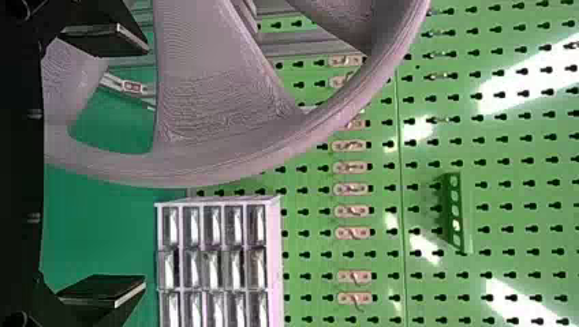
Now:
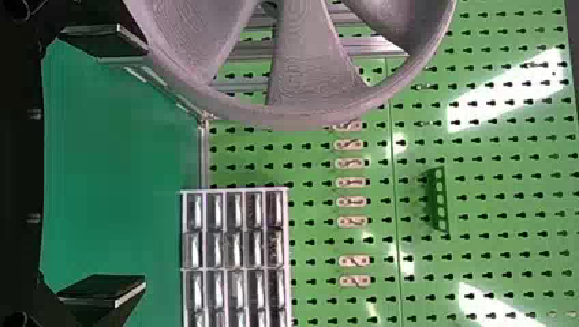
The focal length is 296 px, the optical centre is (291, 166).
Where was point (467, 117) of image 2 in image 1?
[493, 112]
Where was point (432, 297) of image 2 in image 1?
[443, 320]
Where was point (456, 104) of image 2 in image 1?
[479, 96]
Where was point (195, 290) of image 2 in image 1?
[171, 313]
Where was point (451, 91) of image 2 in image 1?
[473, 81]
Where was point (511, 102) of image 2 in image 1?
[550, 92]
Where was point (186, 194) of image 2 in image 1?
[161, 207]
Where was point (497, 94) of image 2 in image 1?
[532, 83]
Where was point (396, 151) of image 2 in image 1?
[405, 153]
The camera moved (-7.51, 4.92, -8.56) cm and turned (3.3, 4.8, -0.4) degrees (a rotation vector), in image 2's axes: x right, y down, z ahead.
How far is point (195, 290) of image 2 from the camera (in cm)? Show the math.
Match in image 1: (171, 313)
Lens distortion: small
Without the rotation = (171, 313) rotated by (-3.3, -4.8, 0.4) degrees = (135, 340)
Shift in x = 135 - 195 = -60 px
Pixels from centre = 135 - 291 = -156 px
Depth = (focal length * move right - pixels from centre * move ahead) / shift = (296 * (-7.51) - (-156) * (-8.56)) / (-60) = (-2222.96 - 1335.36) / (-60) = -3558.32 / (-60) = 59.3 cm
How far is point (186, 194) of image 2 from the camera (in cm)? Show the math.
Match in image 1: (161, 207)
Lens distortion: small
Without the rotation = (161, 207) rotated by (-3.3, -4.8, 0.4) degrees = (128, 226)
Shift in x = 128 - 186 = -58 px
Pixels from centre = 128 - 291 = -163 px
Depth = (focal length * move right - pixels from centre * move ahead) / shift = (296 * (-7.51) - (-163) * (-8.56)) / (-58) = (-2222.96 - 1395.28) / (-58) = -3618.24 / (-58) = 62.4 cm
